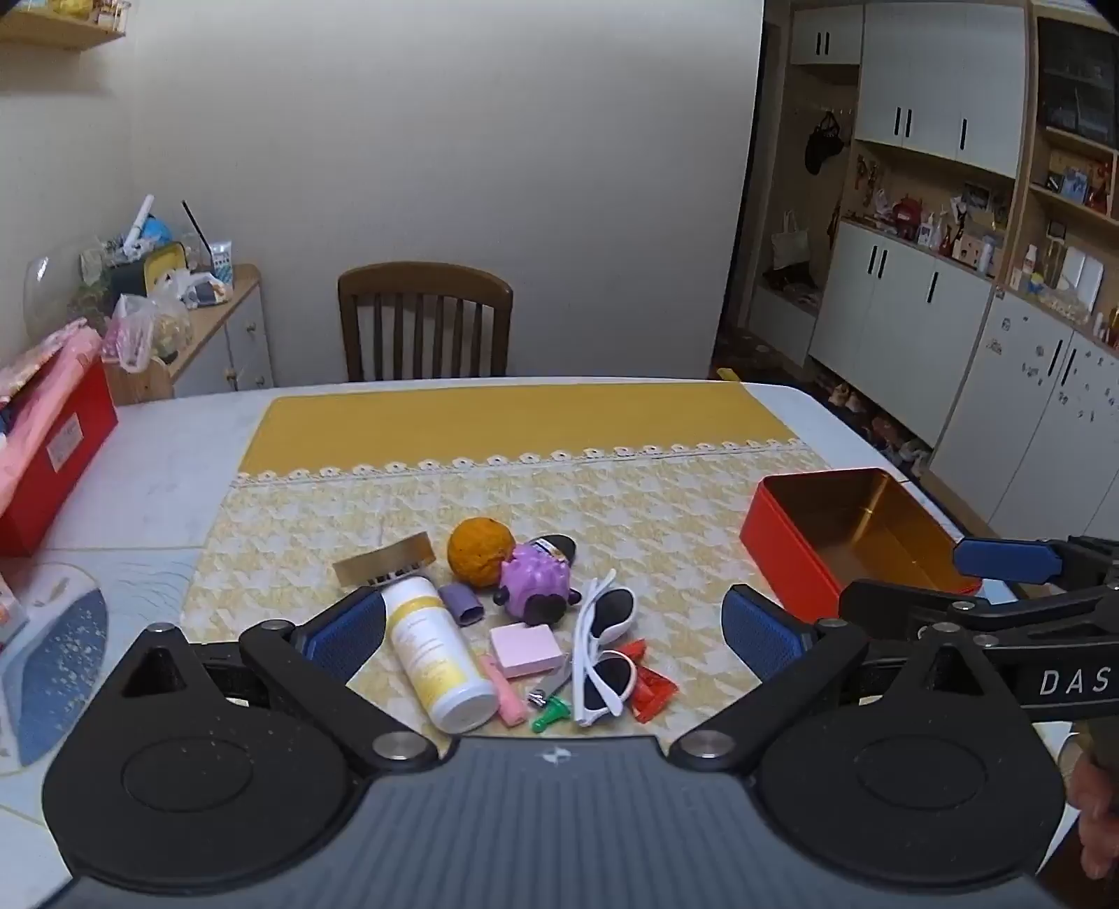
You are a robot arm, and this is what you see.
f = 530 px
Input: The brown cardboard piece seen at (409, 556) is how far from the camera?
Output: About 34.8 centimetres.
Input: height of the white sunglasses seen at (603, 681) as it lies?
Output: Its top is 3.0 centimetres up.
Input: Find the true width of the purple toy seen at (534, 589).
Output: Somewhere near 5.6 centimetres.
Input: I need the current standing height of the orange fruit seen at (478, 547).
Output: Its top is 5.2 centimetres up.
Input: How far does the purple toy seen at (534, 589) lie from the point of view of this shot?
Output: I'd say 35.8 centimetres.
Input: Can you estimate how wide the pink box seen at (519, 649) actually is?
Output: Around 4.5 centimetres, I'd say.
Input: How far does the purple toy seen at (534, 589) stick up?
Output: I'd say 4.6 centimetres.
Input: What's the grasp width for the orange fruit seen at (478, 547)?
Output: 4.3 centimetres wide.
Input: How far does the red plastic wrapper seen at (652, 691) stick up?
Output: I'd say 2.2 centimetres.
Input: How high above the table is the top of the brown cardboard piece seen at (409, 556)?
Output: Its top is 6.4 centimetres up.
